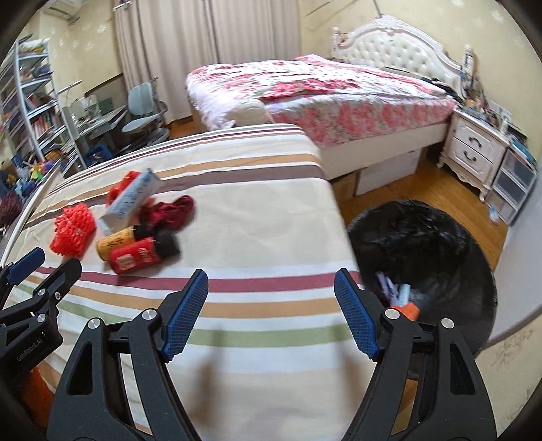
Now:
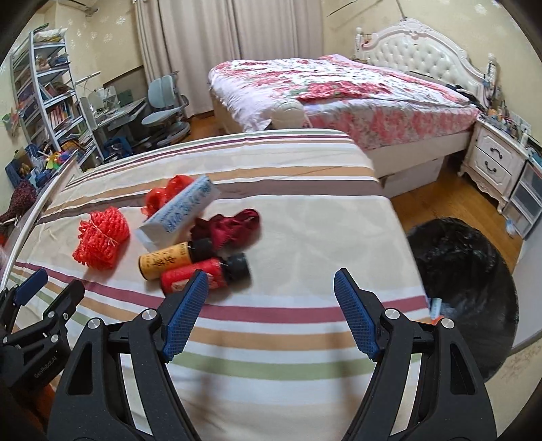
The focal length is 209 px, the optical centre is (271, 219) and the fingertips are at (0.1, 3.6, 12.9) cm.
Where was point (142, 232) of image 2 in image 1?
[102, 222]
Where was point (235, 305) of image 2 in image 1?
[166, 277]
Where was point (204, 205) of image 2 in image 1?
[147, 194]
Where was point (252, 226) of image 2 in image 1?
[186, 209]
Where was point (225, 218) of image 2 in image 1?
[164, 204]
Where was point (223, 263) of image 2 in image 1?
[156, 240]
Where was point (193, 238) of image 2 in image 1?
[139, 223]
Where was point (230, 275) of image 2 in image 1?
[160, 250]
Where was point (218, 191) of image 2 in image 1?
[159, 182]
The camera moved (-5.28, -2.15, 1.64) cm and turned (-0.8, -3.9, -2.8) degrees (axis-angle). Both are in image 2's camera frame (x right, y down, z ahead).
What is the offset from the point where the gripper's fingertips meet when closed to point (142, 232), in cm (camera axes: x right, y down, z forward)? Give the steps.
Match in image 1: (102, 222)
Lens distortion: too large to triangulate
Depth by eye: about 17.5 cm
Right of the camera: about -12.6 cm
Down from the camera: about 1.3 cm
Offset = (right, down, depth) - fingertips = (-12.6, 1.3, 17.5) - (0.1, 3.6, 12.9) = (-12.7, -2.3, 4.6) cm
Would closing now pinch that exact spot? no
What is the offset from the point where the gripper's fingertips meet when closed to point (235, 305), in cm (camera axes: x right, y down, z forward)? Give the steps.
Match in image 1: (166, 277)
Lens distortion: too large to triangulate
Depth by eye: about 14.4 cm
Right of the camera: about -2.7 cm
Down from the camera: about 6.4 cm
Offset = (right, down, depth) - fingertips = (-2.7, 6.4, 14.4) - (0.1, 3.6, 12.9) = (-2.8, 2.8, 1.5) cm
Would closing now pinch that exact spot? no
